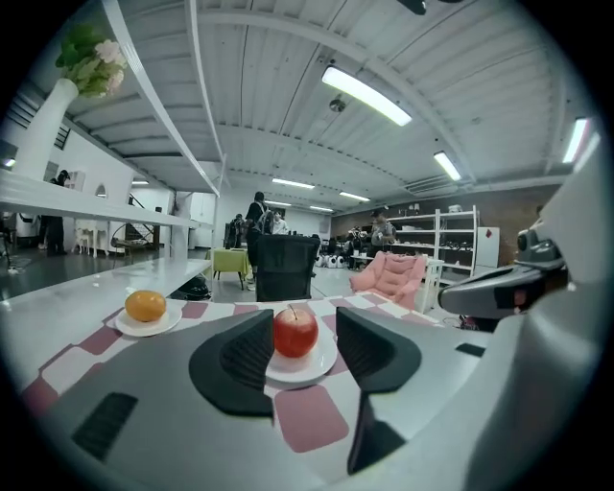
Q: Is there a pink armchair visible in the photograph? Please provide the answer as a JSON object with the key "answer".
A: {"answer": "yes"}
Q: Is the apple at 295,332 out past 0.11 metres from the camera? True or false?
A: True
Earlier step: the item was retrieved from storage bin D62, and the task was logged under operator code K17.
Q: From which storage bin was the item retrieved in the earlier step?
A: The item was retrieved from storage bin D62.
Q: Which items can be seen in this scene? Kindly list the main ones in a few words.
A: Fruit, plates, checkered tablecloth, chairs, shelves, vase, people
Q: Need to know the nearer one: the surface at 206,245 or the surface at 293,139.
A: The surface at 293,139
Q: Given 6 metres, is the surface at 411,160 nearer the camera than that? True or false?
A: True
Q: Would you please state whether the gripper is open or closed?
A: The gripper is open.
